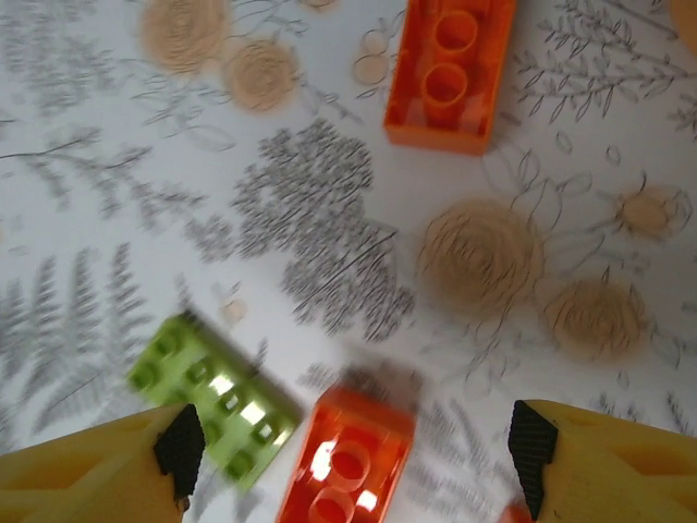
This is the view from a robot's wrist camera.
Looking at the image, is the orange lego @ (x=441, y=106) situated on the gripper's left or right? I'd say right.
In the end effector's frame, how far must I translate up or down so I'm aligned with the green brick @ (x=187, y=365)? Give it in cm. In the tool frame, the vertical correction needed to align with the green brick @ (x=187, y=365) is 2.9 centimeters down.
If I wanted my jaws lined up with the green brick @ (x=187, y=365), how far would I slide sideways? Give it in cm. Close to 6.1 centimeters left.
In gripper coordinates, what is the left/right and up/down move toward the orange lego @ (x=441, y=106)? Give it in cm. The gripper should go 2.6 centimeters right and 6.0 centimeters up.
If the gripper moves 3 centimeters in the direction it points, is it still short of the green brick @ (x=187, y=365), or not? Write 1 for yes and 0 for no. 1
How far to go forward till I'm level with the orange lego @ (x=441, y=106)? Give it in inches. 2.5 inches more.
